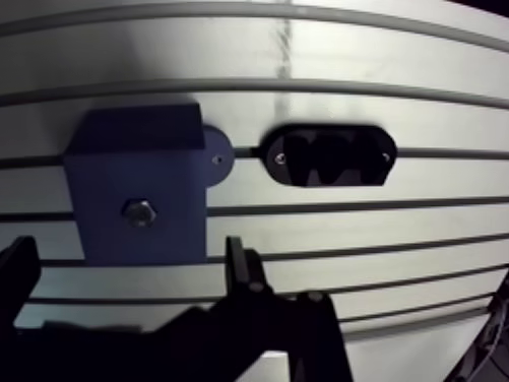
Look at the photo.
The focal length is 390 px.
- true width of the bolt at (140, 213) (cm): 2
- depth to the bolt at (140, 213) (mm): 211
